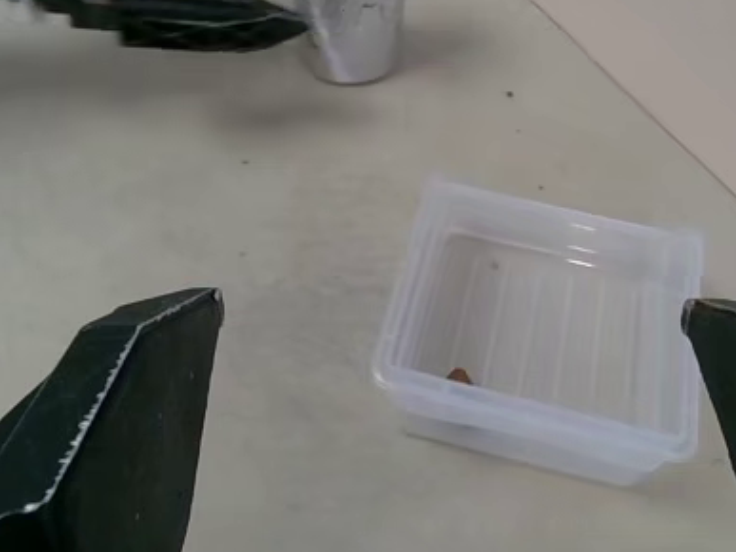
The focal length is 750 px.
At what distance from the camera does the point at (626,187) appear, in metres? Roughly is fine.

0.35 metres

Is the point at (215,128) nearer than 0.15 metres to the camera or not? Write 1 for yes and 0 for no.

0

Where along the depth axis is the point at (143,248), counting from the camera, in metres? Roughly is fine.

0.32 metres

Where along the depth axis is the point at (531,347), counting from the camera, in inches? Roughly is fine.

12 inches

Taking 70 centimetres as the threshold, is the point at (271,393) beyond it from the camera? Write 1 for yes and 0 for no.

0

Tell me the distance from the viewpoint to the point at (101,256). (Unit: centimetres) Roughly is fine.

32 centimetres

